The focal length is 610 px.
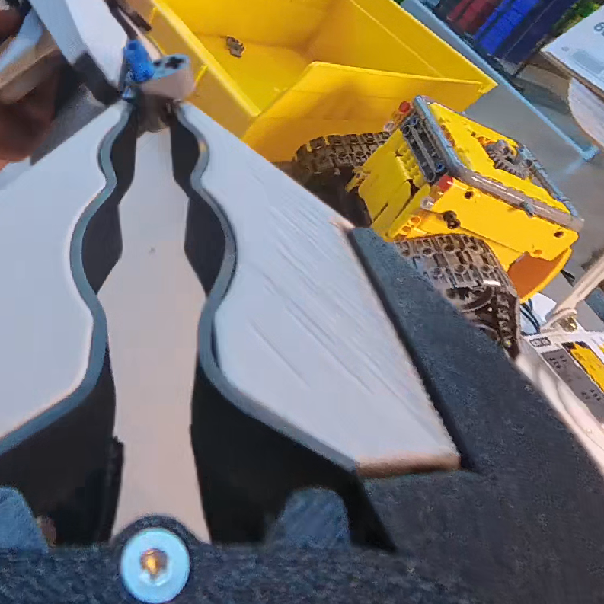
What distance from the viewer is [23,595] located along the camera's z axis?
0.05m

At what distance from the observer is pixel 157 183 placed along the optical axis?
0.38 metres

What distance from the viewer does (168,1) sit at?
1.656ft

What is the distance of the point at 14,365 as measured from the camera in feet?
0.23

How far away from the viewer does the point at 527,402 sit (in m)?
0.08

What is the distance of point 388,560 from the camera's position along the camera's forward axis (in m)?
0.06

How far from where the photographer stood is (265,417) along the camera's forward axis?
0.07 metres

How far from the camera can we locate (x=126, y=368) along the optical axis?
28.2cm
